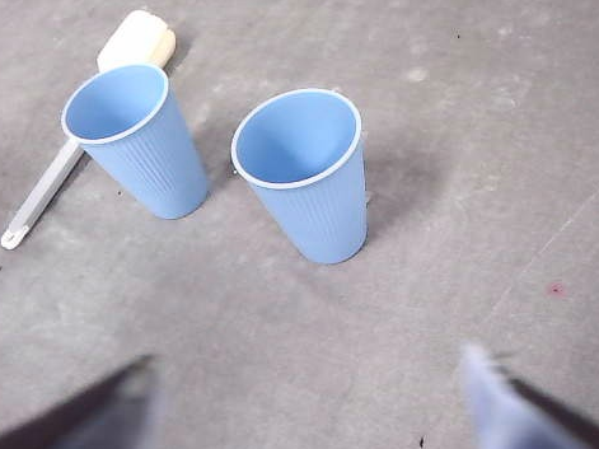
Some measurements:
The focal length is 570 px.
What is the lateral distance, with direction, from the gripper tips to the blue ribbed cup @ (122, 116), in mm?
left by 154 mm
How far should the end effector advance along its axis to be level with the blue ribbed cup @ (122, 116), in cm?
35.2 cm
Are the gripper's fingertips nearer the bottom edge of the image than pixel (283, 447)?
no
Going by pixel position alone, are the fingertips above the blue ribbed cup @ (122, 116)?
no
